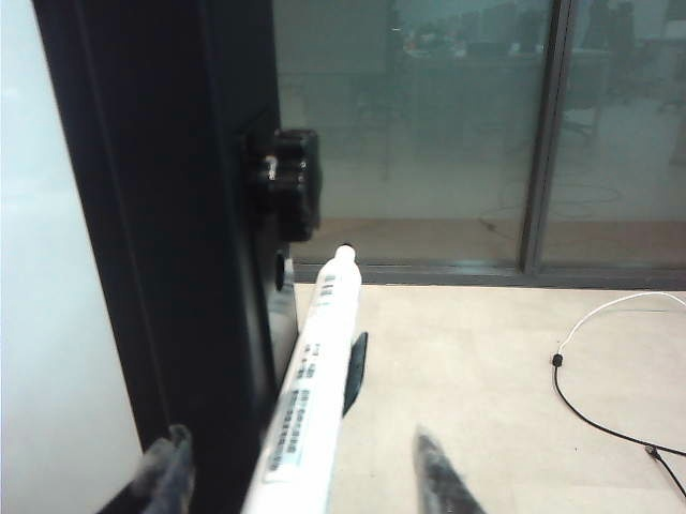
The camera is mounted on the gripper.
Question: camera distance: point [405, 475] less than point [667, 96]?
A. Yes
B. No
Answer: A.

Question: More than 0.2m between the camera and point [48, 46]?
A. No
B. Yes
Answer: A.

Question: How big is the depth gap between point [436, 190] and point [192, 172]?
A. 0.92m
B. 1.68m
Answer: B.

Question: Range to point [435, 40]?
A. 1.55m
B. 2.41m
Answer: A.

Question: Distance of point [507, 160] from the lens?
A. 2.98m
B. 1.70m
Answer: B.

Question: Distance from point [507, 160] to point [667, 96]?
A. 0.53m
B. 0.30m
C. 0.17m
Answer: A.

